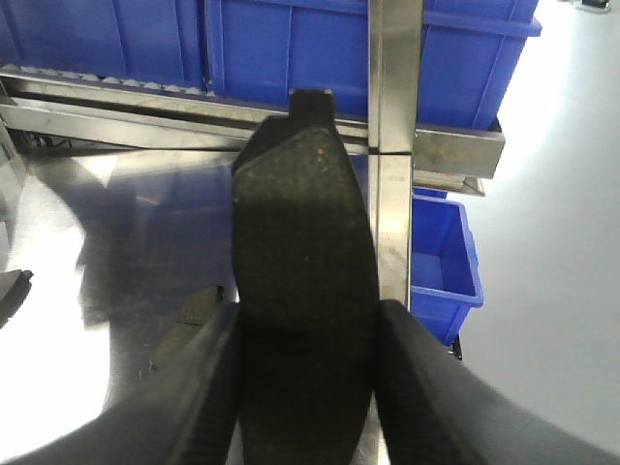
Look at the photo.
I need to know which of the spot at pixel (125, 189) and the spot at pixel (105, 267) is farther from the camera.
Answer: the spot at pixel (125, 189)
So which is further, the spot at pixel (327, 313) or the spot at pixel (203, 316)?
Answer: the spot at pixel (203, 316)
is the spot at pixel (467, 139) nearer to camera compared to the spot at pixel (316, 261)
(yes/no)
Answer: no
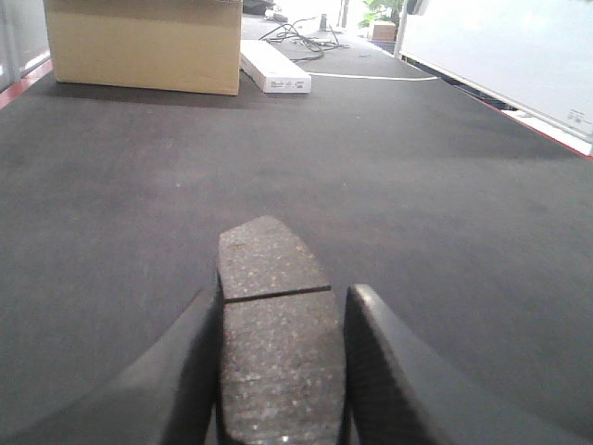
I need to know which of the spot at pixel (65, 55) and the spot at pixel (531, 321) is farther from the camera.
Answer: the spot at pixel (65, 55)
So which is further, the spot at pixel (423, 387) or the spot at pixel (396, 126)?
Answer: the spot at pixel (396, 126)
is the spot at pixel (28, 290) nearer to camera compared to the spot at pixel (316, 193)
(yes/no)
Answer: yes
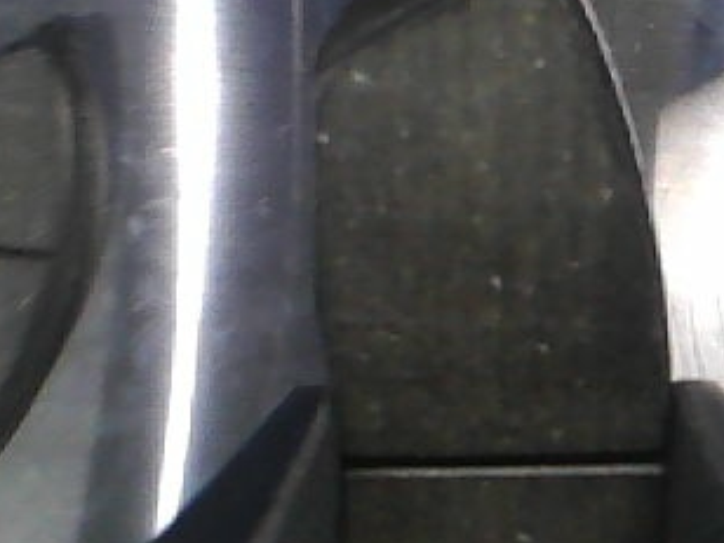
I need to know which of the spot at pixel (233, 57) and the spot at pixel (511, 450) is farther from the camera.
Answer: the spot at pixel (233, 57)
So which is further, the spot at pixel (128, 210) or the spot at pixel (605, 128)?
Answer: the spot at pixel (128, 210)
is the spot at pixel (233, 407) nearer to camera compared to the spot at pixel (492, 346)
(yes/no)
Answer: no
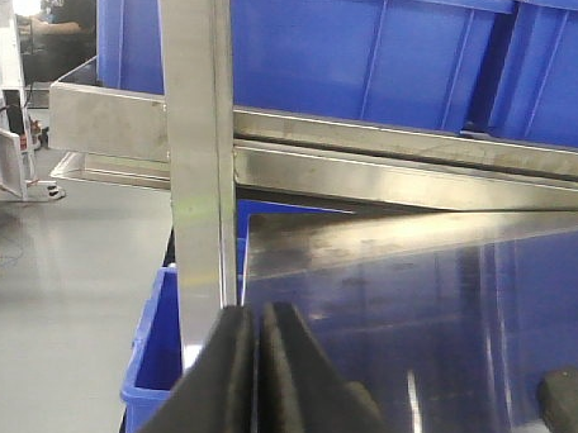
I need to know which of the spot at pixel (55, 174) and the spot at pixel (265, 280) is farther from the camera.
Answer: the spot at pixel (55, 174)
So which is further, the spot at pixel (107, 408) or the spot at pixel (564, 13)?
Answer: the spot at pixel (107, 408)
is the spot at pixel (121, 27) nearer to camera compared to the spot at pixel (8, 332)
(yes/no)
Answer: yes
